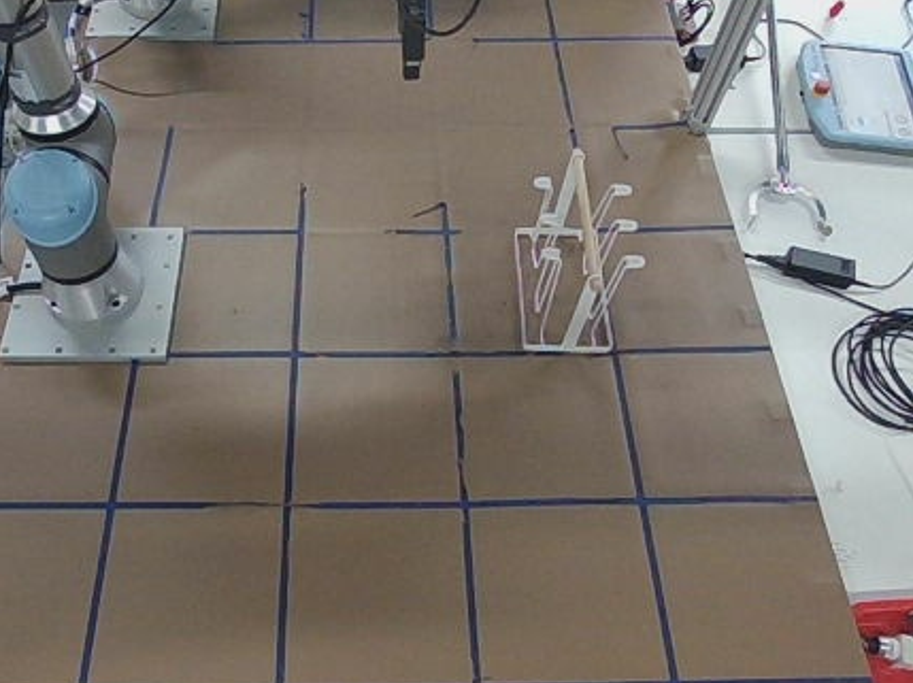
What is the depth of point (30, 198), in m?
1.024
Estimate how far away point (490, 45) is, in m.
1.524
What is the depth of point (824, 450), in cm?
117.9
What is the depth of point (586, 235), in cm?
105.5
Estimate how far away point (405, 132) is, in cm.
140.9
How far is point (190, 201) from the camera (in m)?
1.330
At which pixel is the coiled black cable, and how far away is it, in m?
(905, 367), 1.238 m
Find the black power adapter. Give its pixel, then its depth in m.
(803, 260), 1.331 m
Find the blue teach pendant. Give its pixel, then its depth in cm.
(858, 94), 151.5 cm
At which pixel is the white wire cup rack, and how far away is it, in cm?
(571, 271), 123.7 cm
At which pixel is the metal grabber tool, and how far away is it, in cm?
(784, 184), 143.2 cm
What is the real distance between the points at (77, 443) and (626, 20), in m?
1.311
